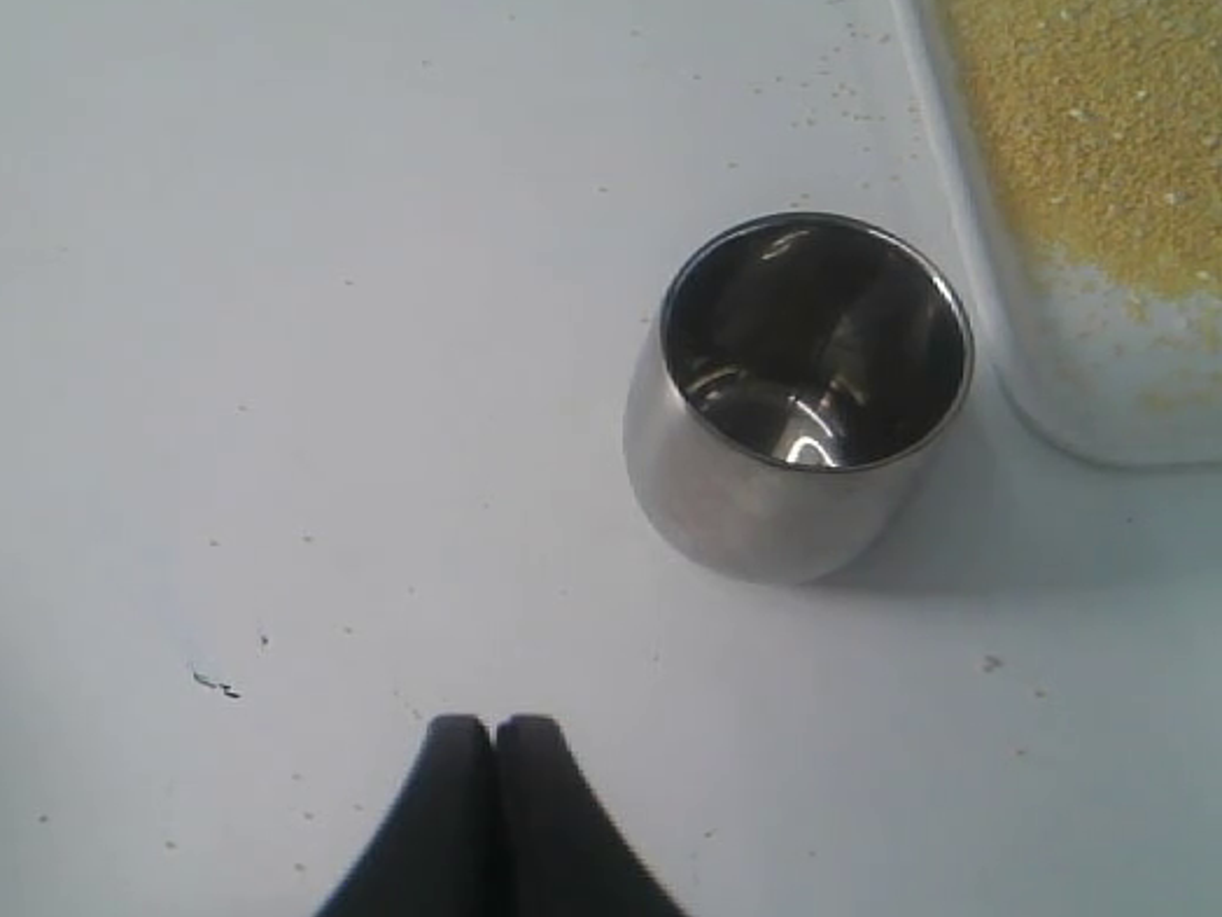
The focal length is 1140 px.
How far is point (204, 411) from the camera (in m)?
0.335
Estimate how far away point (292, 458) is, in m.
0.328
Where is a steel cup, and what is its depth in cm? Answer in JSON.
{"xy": [770, 486], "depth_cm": 24.9}
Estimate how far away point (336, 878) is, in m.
0.277
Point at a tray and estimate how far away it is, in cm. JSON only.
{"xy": [1073, 395], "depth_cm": 32.9}
